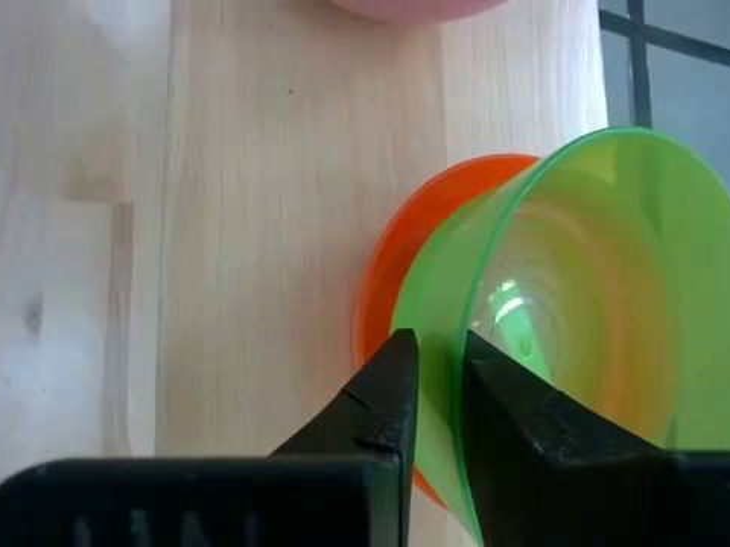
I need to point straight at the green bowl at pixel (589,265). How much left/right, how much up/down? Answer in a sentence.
To face the green bowl head-on, the hand should translate 4.9 cm to the right and 0.5 cm up.

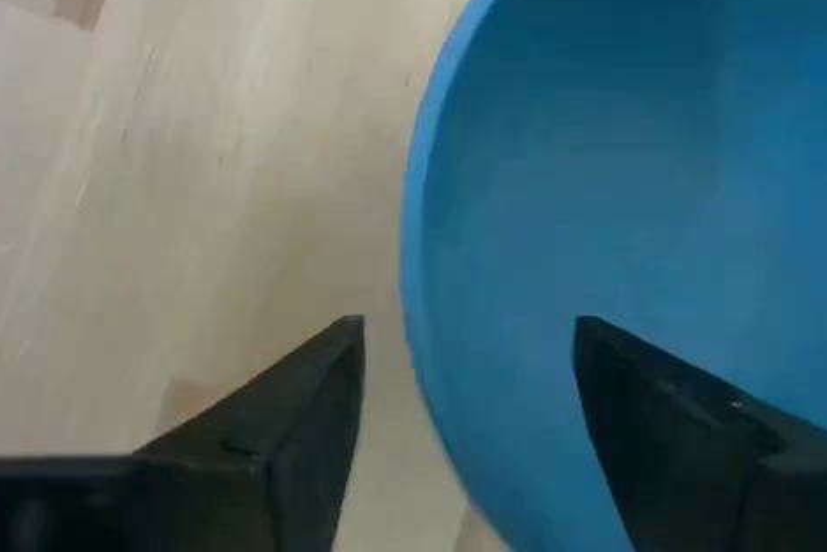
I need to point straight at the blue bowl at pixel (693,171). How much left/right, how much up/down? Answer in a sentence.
To face the blue bowl head-on, the hand should translate 6.8 cm to the right and 1.8 cm up.

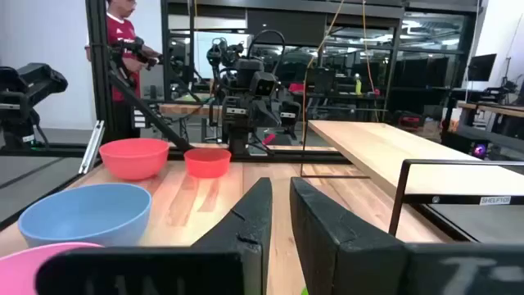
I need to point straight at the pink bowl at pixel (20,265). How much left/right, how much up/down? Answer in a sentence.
To face the pink bowl at pixel (20,265) head-on, the hand should translate 24.6 cm to the left and 14.2 cm down.

